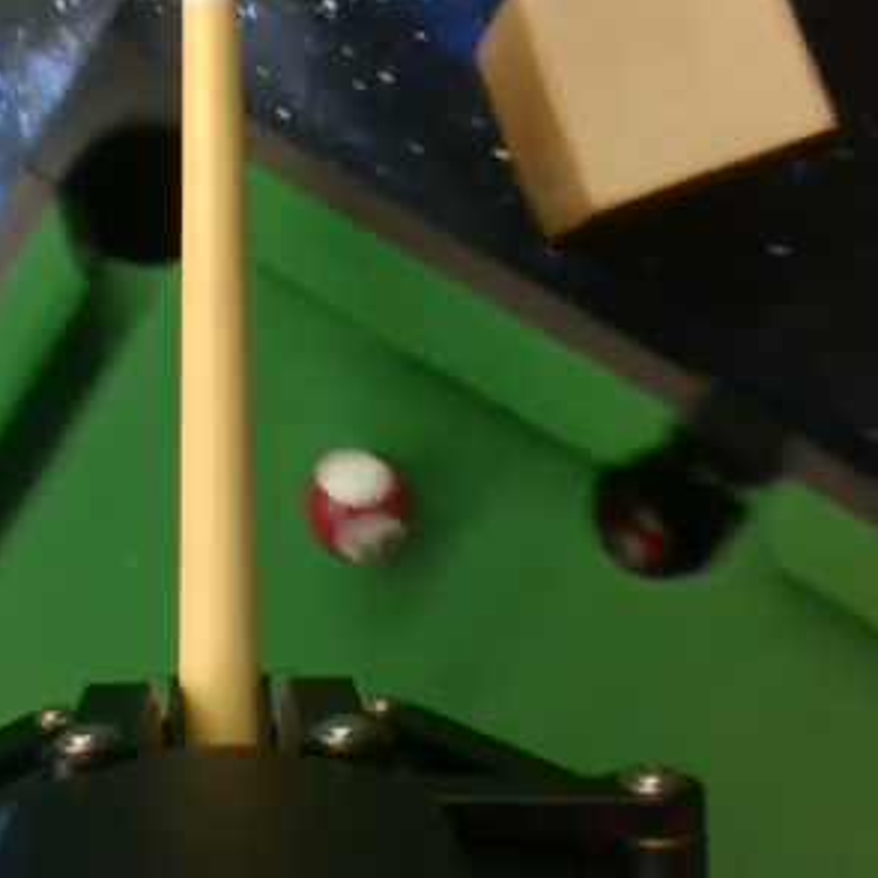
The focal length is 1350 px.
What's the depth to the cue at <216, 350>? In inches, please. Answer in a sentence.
The distance from the camera to the cue at <216, 350> is 7.2 inches.

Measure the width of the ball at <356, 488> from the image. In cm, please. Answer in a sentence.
To fit around the ball at <356, 488>, the fingers should spread 2.2 centimeters.

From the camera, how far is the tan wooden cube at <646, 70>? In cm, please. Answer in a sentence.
In camera coordinates, the tan wooden cube at <646, 70> has a depth of 31.4 centimeters.

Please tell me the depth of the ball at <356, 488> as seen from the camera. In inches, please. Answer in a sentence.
The z-distance from the camera to the ball at <356, 488> is 11.6 inches.

